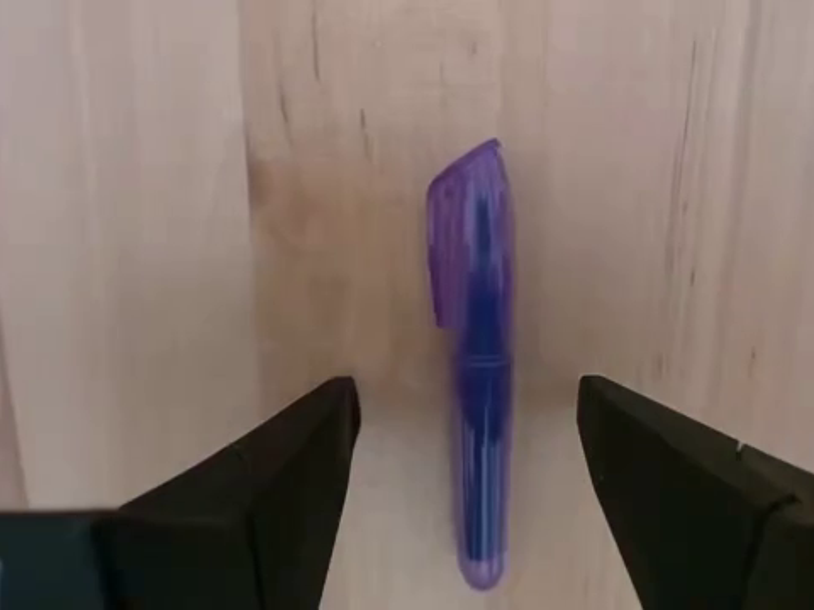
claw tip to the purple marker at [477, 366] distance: 1.7 centimeters
